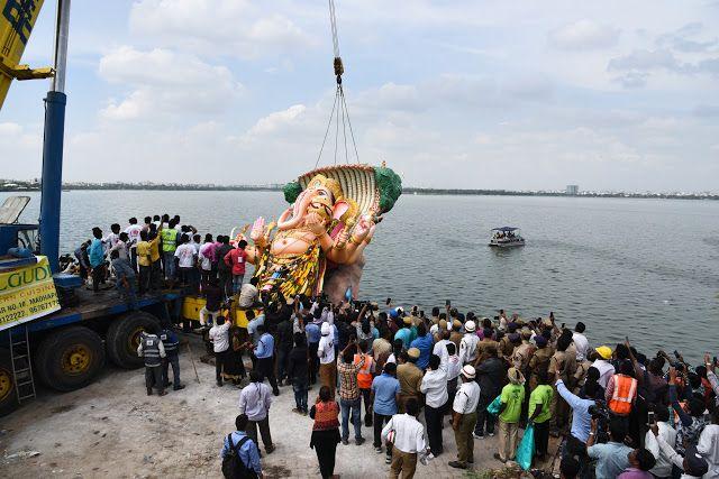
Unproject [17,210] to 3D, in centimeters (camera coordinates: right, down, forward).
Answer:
(-742, -63, 1058)

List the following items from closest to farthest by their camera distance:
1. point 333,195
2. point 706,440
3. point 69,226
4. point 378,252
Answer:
point 706,440 → point 333,195 → point 378,252 → point 69,226

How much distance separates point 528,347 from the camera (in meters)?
8.16

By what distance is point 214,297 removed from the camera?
1110 centimetres

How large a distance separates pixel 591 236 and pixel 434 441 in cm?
6859

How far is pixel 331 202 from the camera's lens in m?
16.5

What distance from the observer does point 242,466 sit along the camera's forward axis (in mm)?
5754

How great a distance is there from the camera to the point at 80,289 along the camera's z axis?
11750 millimetres

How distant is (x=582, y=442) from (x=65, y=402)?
8.97 metres

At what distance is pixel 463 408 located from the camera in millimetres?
7113

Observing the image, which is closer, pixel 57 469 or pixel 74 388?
pixel 57 469

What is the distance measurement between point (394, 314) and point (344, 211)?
6.69 meters

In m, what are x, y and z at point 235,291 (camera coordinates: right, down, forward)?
(-3.19, 1.33, 12.53)

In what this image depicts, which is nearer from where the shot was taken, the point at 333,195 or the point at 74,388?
the point at 74,388

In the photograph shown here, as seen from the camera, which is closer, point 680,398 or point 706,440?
point 706,440

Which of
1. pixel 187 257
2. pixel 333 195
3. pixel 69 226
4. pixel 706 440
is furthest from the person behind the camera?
pixel 69 226

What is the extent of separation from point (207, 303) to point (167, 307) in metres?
1.32

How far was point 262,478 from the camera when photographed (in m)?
6.56

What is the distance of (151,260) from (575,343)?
9.39 m

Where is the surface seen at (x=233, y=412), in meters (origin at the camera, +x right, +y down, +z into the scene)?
(-2.34, 3.21, 9.04)

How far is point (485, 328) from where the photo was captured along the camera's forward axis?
8.69 meters

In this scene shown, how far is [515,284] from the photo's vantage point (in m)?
32.1

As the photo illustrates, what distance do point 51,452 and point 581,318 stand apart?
75.4 ft
